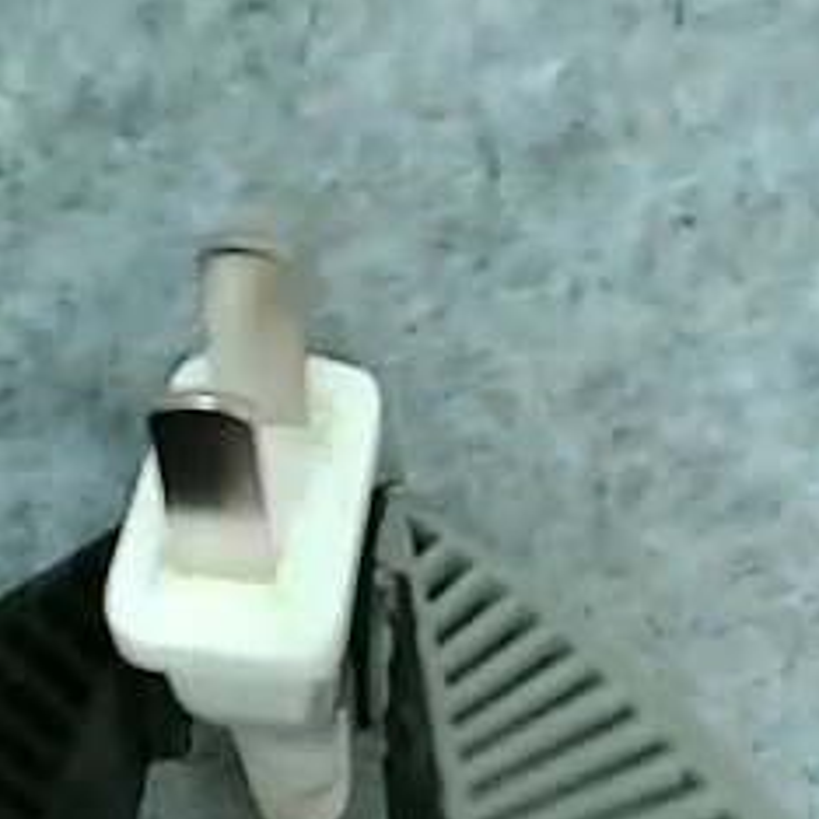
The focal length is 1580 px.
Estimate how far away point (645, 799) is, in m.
0.093
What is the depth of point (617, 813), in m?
0.092
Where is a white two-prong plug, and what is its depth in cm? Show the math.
Position in the image: (250, 509)
Opposite edges: (122, 527), (363, 548)
Apparent size = sqrt((363 - 122)^2 + (548 - 527)^2) = 242 px
Actual size: about 1.6 cm
Distance from the camera = focal length * actual size / apparent size = 1580 * 1.6 / 242 = 10.4 cm
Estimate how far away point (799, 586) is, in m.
0.132
